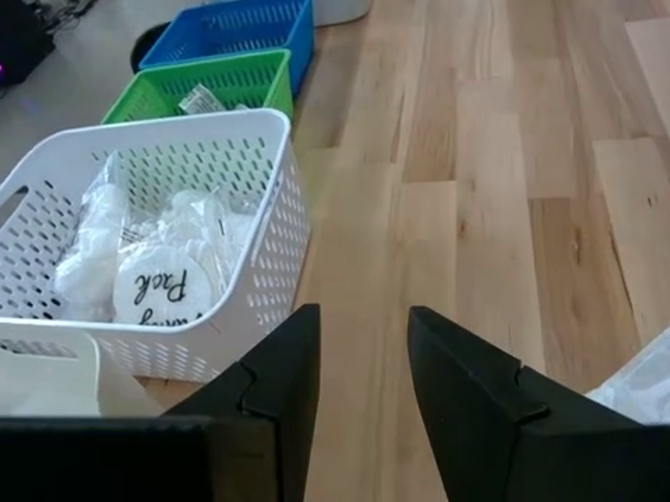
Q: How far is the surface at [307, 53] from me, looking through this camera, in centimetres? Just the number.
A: 44.4
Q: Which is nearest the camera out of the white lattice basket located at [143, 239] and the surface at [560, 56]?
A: white lattice basket located at [143, 239]
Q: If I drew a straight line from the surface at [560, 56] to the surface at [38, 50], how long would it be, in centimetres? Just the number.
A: 374.4
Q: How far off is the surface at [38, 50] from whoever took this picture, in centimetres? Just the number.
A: 309.3
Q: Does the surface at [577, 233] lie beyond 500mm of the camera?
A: No.
